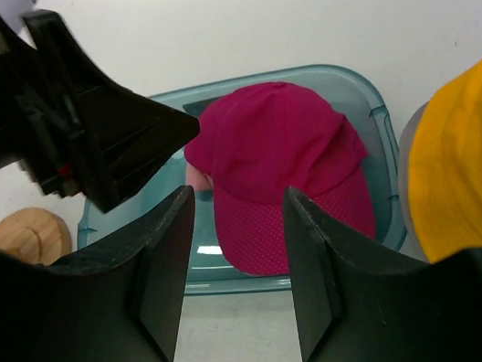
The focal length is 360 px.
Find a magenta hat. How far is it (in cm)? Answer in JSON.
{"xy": [277, 154], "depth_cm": 36.0}
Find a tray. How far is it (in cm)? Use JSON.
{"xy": [353, 90], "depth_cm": 40.5}
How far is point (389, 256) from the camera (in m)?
0.07
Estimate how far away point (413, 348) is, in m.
0.04
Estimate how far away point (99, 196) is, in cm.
18.5
